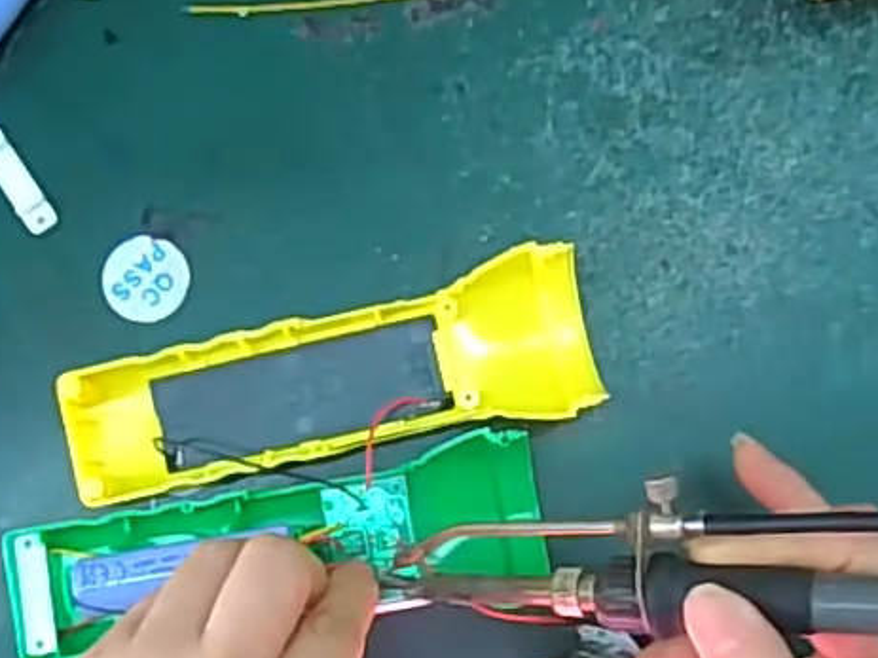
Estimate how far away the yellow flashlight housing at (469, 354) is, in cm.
35.0
